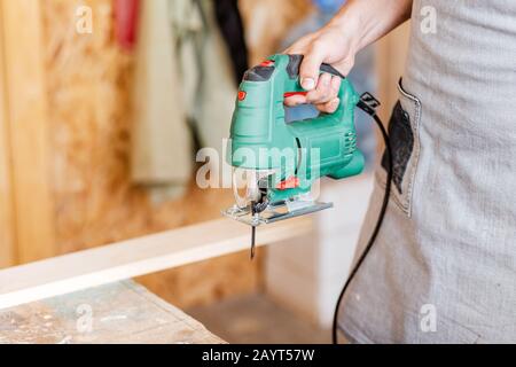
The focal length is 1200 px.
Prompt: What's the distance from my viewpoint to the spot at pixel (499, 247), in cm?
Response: In camera coordinates, the spot at pixel (499, 247) has a depth of 133.6 cm.

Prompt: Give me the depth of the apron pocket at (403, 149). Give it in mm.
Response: The camera sees the apron pocket at (403, 149) at a depth of 1427 mm.

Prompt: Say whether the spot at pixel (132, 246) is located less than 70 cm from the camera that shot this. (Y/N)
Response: N

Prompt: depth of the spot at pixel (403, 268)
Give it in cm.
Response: From where the picture was taken, the spot at pixel (403, 268) is about 144.6 cm away.

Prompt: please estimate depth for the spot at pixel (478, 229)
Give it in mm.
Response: From where the picture was taken, the spot at pixel (478, 229) is about 1346 mm away.

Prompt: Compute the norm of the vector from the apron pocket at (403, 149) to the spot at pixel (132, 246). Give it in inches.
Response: The distance separating the apron pocket at (403, 149) and the spot at pixel (132, 246) is roughly 14.0 in.

